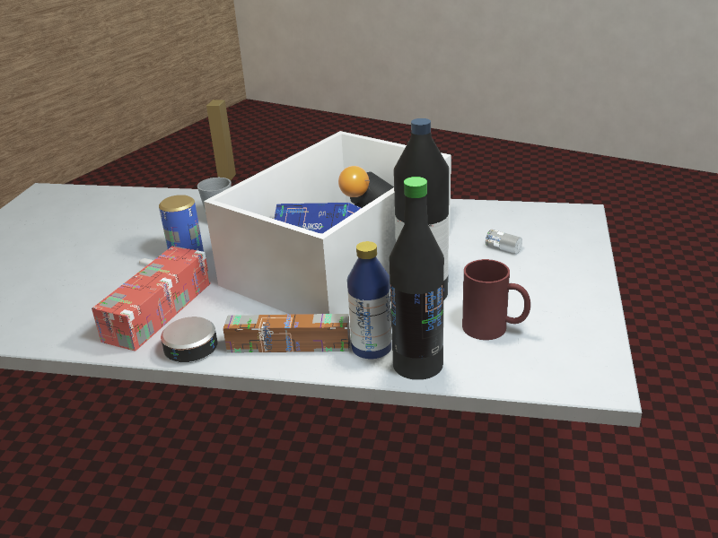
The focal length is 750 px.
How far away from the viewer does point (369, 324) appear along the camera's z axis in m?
1.113

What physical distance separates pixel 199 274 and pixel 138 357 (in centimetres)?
20.4

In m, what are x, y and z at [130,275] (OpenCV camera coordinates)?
(-0.429, 0.013, 1.402)

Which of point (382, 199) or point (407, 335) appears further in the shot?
point (382, 199)

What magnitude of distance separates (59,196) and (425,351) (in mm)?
1067

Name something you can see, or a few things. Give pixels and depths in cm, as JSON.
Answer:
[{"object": "can", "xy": [180, 222], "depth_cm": 137.3}, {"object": "battery", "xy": [503, 241], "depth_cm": 138.9}, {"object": "box", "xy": [287, 333], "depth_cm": 115.2}, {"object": "mug", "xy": [489, 299], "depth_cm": 113.4}]

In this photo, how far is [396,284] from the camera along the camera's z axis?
103.0 cm

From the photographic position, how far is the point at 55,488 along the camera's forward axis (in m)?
1.996

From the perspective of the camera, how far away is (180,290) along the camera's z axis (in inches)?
50.34

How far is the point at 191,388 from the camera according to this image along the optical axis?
2325 mm

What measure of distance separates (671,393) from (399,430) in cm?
81.3

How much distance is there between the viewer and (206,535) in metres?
1.835

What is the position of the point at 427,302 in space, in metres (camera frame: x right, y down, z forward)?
(0.095, 0.046, 1.030)

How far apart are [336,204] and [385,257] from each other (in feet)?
0.411

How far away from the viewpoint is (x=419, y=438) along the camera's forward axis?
82.21 inches

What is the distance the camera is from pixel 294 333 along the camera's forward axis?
115.1 cm

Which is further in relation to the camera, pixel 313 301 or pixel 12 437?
pixel 12 437

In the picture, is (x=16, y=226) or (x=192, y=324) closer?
(x=192, y=324)
